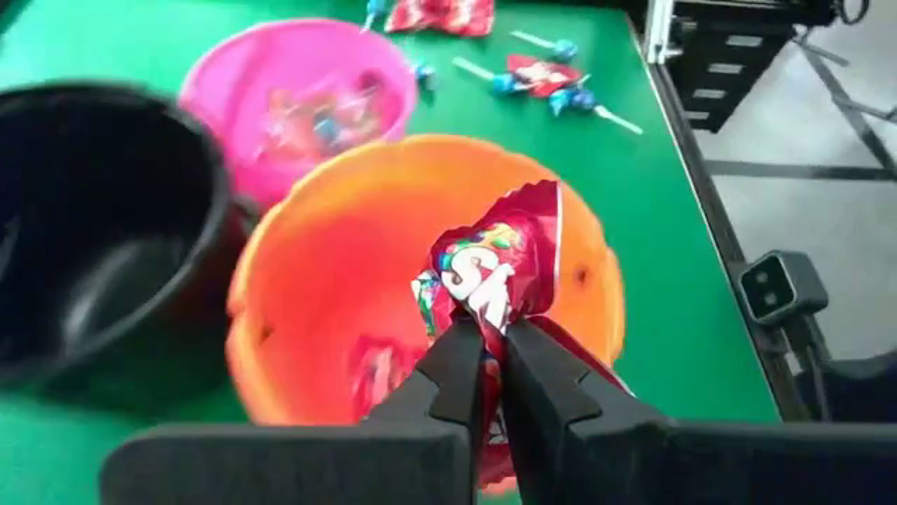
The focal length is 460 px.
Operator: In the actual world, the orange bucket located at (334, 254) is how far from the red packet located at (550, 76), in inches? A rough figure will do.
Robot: roughly 13 in
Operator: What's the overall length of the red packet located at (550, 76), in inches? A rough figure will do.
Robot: That's around 3 in.
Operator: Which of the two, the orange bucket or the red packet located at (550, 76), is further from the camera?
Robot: It would be the red packet.
